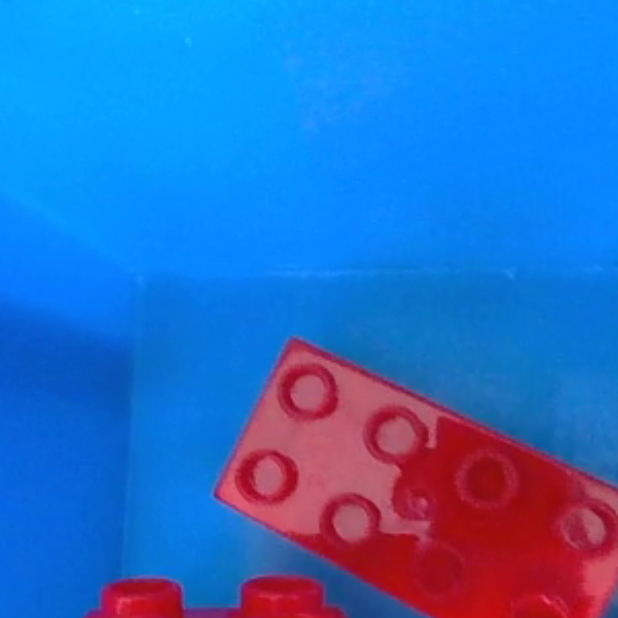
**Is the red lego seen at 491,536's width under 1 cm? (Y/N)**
N.

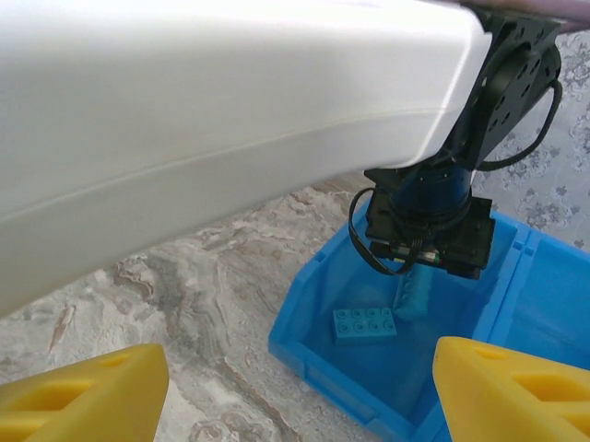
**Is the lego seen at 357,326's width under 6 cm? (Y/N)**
Y.

